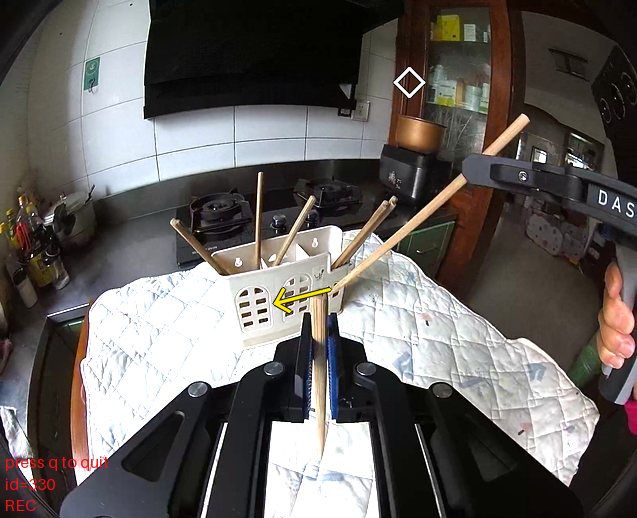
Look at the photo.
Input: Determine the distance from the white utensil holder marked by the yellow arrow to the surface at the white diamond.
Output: The direct distance between the white utensil holder marked by the yellow arrow and the surface at the white diamond works out to 133.9 cm.
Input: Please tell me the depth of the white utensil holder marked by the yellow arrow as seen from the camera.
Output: The white utensil holder marked by the yellow arrow sits 32.4 cm from the camera.
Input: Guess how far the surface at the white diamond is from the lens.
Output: From the viewpoint of this photo, the surface at the white diamond is 101.7 cm away.
